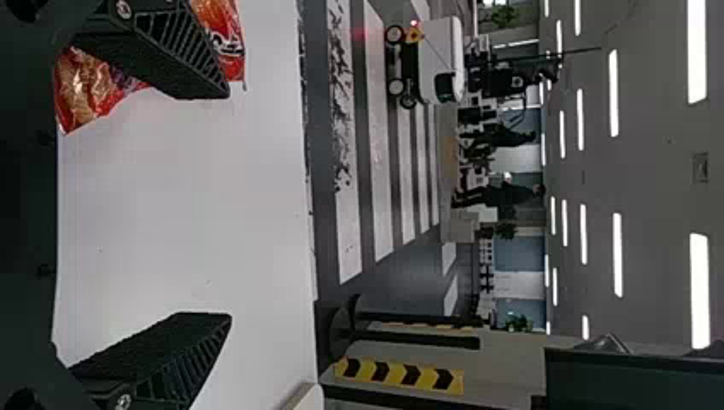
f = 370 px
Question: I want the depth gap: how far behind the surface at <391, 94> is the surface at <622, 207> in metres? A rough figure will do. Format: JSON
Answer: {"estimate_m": 1.7}

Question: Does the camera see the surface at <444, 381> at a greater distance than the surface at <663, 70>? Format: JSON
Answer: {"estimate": false}

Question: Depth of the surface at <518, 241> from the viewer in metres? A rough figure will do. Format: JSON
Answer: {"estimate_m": 10.8}

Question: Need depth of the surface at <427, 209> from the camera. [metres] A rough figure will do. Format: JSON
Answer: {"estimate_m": 5.4}

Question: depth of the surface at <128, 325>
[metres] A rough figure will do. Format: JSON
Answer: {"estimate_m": 0.3}

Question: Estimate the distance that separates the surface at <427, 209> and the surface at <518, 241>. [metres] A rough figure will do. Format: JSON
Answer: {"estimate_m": 6.5}

